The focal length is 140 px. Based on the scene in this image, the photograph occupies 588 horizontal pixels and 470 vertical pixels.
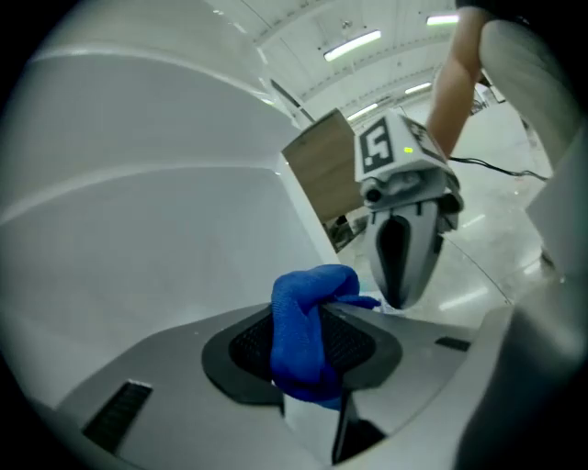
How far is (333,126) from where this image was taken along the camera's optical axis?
25.78 inches

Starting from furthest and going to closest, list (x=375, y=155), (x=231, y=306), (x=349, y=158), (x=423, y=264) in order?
(x=349, y=158) → (x=231, y=306) → (x=375, y=155) → (x=423, y=264)

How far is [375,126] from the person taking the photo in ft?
0.374

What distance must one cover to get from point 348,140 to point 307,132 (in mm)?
251

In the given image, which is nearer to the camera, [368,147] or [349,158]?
[368,147]

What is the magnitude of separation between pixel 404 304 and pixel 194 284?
0.257 meters

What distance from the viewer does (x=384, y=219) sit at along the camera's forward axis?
143 mm

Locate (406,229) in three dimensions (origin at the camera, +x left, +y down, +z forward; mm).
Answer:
(-107, -4, 113)

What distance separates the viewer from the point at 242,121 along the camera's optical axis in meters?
0.084

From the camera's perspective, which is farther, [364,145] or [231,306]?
[231,306]

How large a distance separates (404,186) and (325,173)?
0.746 metres

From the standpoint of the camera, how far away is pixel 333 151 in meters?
0.712

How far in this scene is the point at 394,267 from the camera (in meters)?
0.123

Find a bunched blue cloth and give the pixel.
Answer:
(312,295)

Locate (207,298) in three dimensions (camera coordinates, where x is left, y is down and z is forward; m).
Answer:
(0.131, 0.097, 0.175)

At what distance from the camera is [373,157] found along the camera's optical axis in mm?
127

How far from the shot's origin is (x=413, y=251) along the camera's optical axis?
0.330ft

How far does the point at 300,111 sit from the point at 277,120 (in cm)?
404.3
